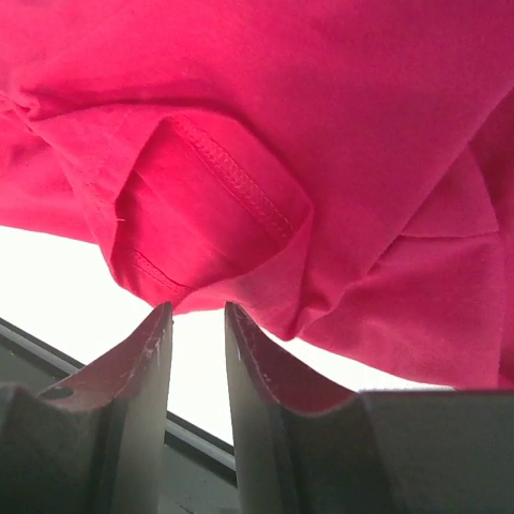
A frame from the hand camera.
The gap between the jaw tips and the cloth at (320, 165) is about 2.6 in.
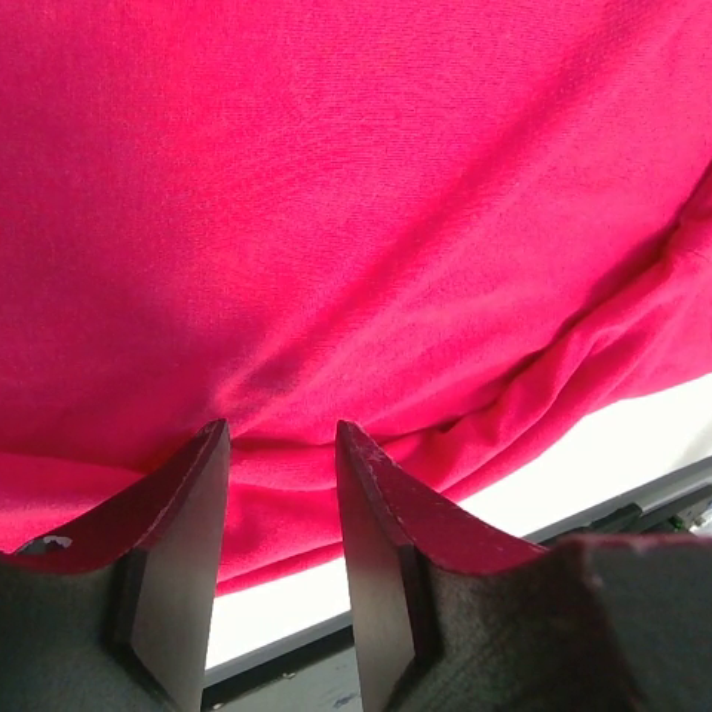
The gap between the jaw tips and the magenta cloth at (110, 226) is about 2.7 in.
